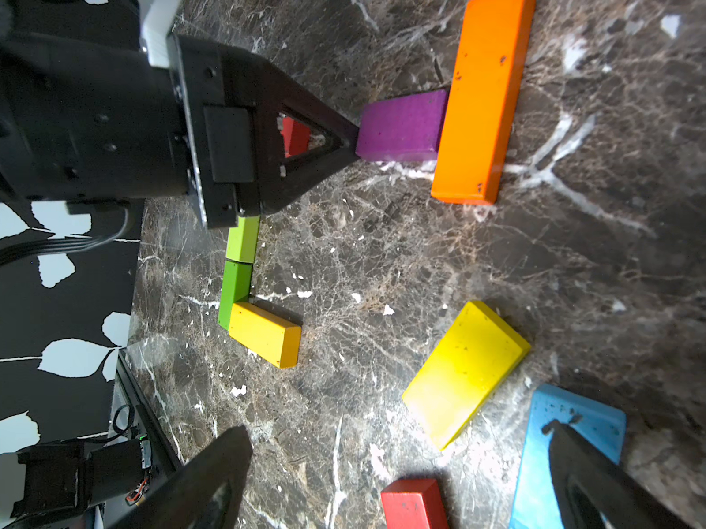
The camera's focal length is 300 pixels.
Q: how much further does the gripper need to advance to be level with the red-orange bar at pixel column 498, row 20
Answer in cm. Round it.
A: about 10 centimetres
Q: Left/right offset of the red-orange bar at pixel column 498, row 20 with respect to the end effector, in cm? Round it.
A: 5 centimetres to the right
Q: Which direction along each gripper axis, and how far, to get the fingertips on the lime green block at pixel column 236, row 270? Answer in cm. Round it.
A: 15 centimetres to the left, then 4 centimetres down, then 19 centimetres forward
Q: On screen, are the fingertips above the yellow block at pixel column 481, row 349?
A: no
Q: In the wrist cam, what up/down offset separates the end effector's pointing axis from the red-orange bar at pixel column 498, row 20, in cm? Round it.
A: 12 centimetres up
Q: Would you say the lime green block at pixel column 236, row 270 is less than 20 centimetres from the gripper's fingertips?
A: no
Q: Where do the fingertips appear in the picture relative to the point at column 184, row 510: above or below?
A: above
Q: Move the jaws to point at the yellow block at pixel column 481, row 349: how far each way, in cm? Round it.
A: 4 centimetres to the right, then 0 centimetres up
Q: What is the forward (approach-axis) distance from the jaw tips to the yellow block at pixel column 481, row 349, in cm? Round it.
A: about 4 centimetres
